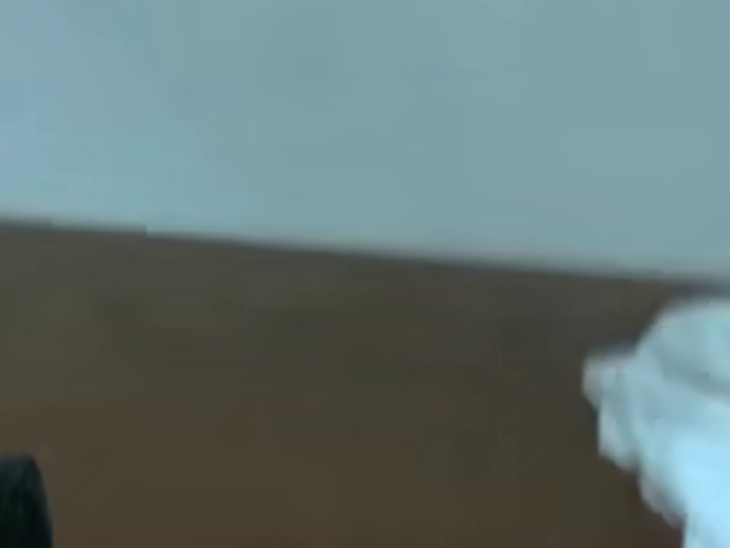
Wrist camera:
Which of the two, the point at (x=189, y=361) or the point at (x=625, y=534), is further from the camera? Return JSON.
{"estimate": "point at (x=189, y=361)"}

Which of the two, the point at (x=329, y=30) or the point at (x=148, y=405), is further from the camera? Return JSON.
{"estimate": "point at (x=329, y=30)"}

How far away from the viewer does the point at (x=133, y=145) sit? (Unit: mm) A rough figure will do. Return JSON.
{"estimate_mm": 683}

In this image, is the point at (x=133, y=279) over 1000 mm away from the camera? Return JSON.
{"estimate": false}

Could you estimate how far the point at (x=596, y=171) is from the camera? (Unit: mm) A rough figure will do. Return JSON.
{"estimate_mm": 634}

